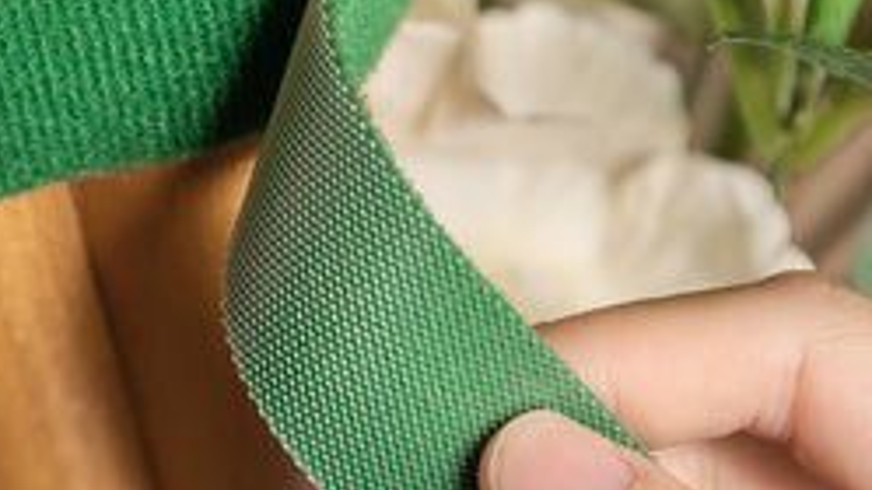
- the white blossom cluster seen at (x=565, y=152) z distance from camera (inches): 14.5
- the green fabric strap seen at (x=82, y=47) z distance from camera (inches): 12.2
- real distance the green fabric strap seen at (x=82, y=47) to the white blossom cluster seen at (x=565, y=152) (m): 0.085
